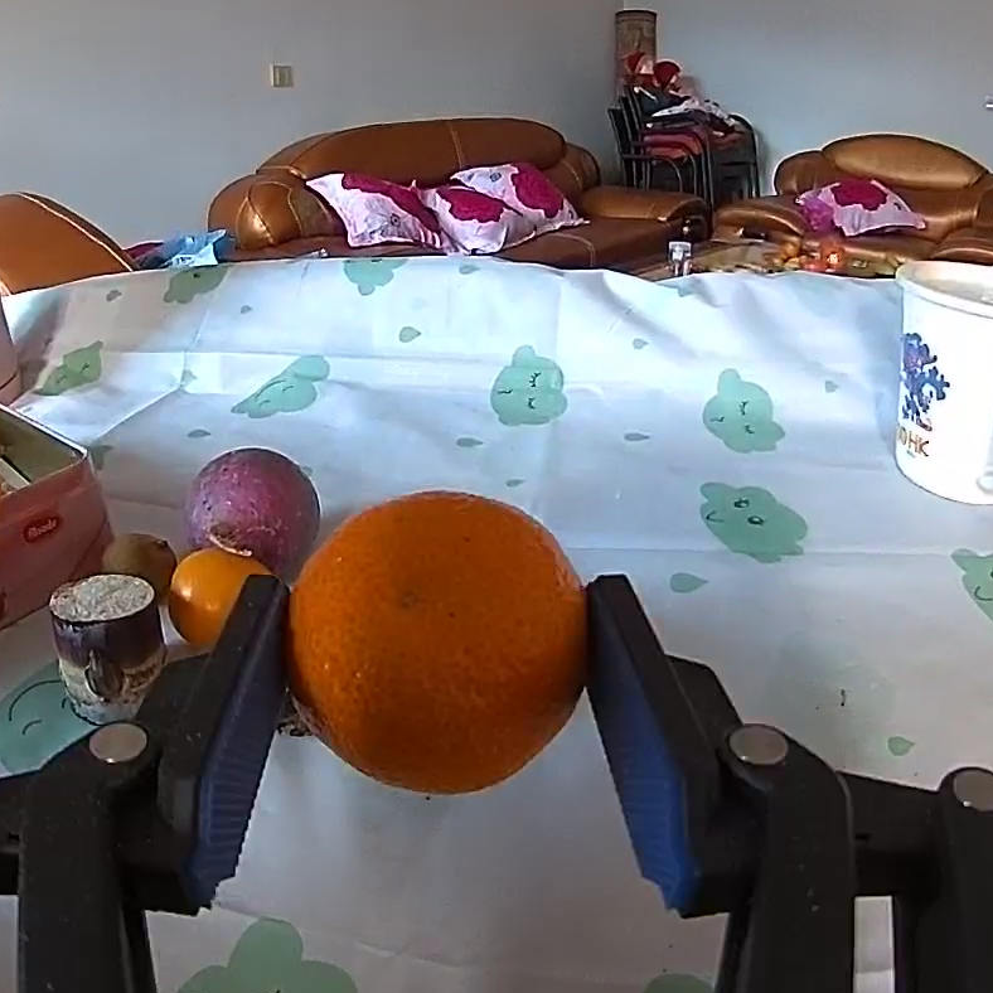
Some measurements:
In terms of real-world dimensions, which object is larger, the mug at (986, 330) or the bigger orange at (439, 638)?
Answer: The mug.
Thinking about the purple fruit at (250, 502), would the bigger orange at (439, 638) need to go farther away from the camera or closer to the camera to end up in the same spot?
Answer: Farther.
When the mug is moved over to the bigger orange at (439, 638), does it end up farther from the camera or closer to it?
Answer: Closer.
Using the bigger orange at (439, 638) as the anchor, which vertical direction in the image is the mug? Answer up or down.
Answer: Up.
